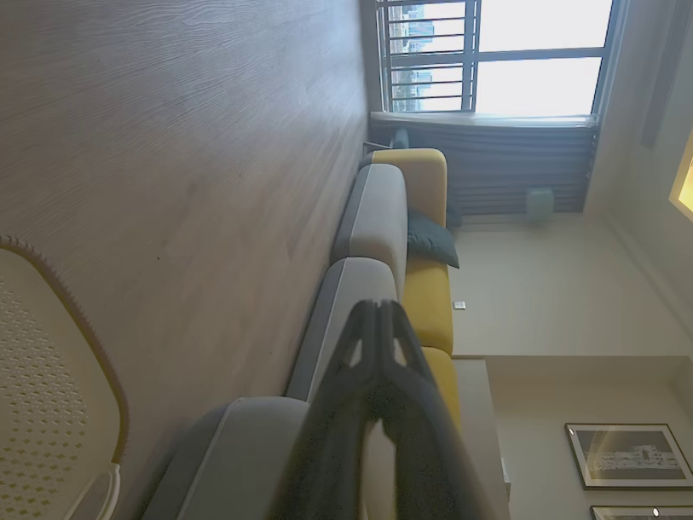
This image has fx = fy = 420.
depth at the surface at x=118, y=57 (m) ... 0.7
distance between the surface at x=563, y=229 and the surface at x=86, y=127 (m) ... 3.7
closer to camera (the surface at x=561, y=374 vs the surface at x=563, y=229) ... surface at x=561, y=374
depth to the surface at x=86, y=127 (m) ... 0.7
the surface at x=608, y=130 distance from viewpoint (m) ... 3.6
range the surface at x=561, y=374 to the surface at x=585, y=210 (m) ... 2.0
